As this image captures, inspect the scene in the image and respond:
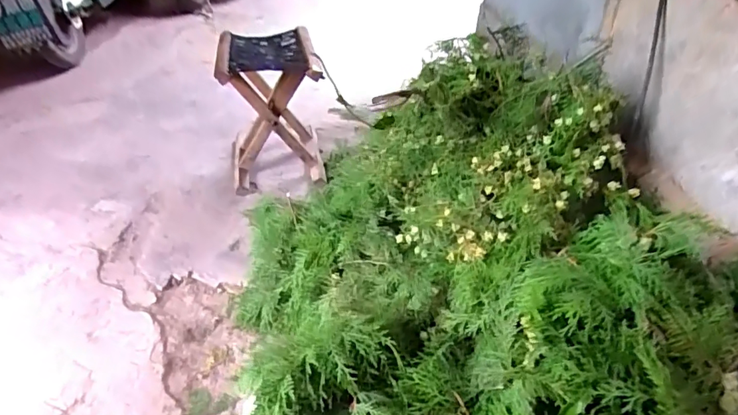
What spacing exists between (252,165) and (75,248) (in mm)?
472

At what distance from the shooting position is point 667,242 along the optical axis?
60.4 centimetres

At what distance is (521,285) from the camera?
64.4 centimetres

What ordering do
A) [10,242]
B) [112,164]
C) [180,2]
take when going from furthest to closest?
1. [180,2]
2. [112,164]
3. [10,242]

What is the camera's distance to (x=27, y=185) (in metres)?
1.269

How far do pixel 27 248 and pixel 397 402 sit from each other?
35.83 inches

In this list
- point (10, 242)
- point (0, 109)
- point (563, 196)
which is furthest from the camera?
point (0, 109)

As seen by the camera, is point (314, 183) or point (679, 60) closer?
point (679, 60)

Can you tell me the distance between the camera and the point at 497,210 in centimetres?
75.3

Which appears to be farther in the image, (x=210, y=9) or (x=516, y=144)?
(x=210, y=9)

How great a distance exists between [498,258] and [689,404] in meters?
0.265

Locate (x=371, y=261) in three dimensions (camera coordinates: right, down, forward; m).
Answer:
(0.004, 0.091, 0.825)

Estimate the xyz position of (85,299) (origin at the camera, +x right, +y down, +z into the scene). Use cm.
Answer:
(-57.7, 18.8, 100.0)

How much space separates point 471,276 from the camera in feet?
2.248

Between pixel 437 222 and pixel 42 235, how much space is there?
91.1cm

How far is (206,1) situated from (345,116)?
1.171 metres

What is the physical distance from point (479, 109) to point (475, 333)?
39.5cm

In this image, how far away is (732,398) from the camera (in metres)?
0.505

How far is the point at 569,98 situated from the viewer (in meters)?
0.844

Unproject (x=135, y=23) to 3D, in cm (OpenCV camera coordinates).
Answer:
(-105.1, -82.8, 221.0)

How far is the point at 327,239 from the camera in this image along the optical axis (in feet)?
3.108

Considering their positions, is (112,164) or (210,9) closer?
(112,164)

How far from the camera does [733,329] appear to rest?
532 mm
